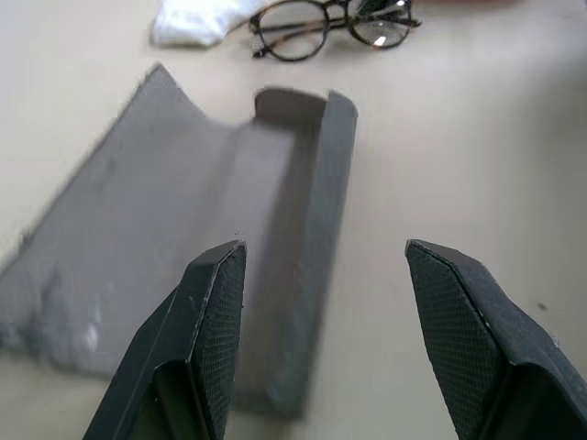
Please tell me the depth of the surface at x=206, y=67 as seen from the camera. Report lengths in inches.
9.6
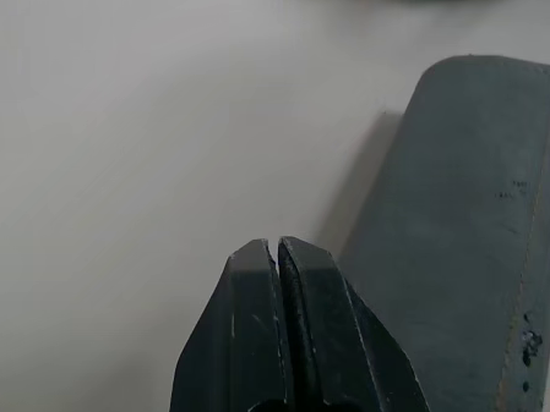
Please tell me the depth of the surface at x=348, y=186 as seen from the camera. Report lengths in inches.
7.1
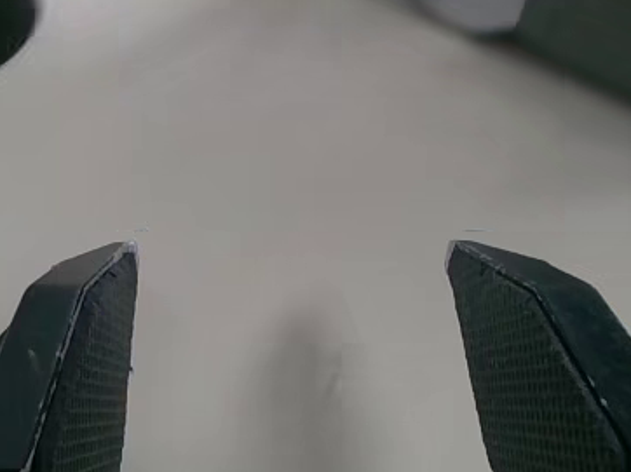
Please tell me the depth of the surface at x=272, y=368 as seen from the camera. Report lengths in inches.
5.0
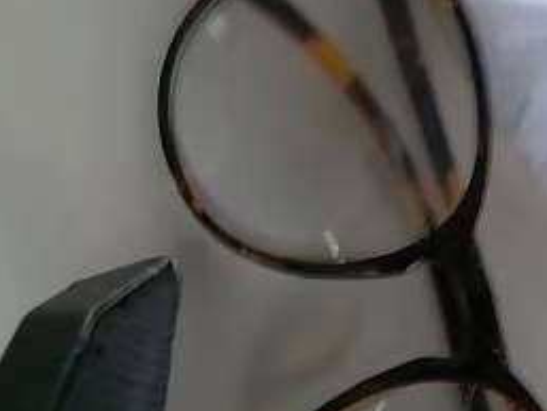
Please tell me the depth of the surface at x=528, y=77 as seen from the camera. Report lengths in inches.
5.0
